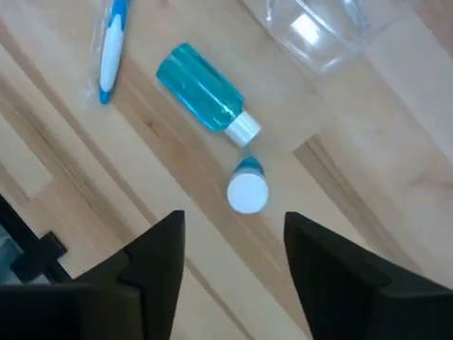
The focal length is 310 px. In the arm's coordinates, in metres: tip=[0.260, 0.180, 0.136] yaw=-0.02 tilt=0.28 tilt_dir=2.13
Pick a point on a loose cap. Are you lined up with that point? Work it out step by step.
Loose cap: at (248, 193)
Spot straight below the gripper: (242, 192)
Error right in the picture: about 0.004 m
Error up in the picture: about 0.000 m
Picture right, in the arm's axes = (cos(yaw), sin(yaw)) = (cos(-0.02), sin(-0.02)) = (1.000, -0.020)
Picture up, in the arm's axes = (-sin(yaw), cos(yaw)) = (0.020, 1.000)
Move = error right * picture right + error up * picture up = 0.004 * (1.000, -0.020) + 0.000 * (0.020, 1.000) = (0.004, 0.000) m
Goal = tip + move = (0.260, 0.180) + (0.004, 0.000) = (0.264, 0.180) m
Distance to move = sqrt(0.004^2 + 0.000^2) = 0.004 m
Lined up (within 0.02 m)? 0.004 < 0.02, so yes
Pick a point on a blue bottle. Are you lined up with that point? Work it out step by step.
Blue bottle: at (203, 90)
Spot straight below the gripper: (242, 192)
Error right in the picture: about -0.033 m
Error up in the picture: about 0.063 m
Picture right, in the arm's axes = (cos(yaw), sin(yaw)) = (cos(-0.02), sin(-0.02)) = (1.000, -0.020)
Picture up, in the arm's axes = (-sin(yaw), cos(yaw)) = (0.020, 1.000)
Move = error right * picture right + error up * picture up = -0.033 * (1.000, -0.020) + 0.063 * (0.020, 1.000) = (-0.032, 0.064) m
Goal = tip + move = (0.260, 0.180) + (-0.032, 0.064) = (0.228, 0.244) m
Distance to move = sqrt((-0.032)^2 + 0.064^2) = 0.072 m
Lined up (within 0.02 m)? 0.072 >= 0.02, so no
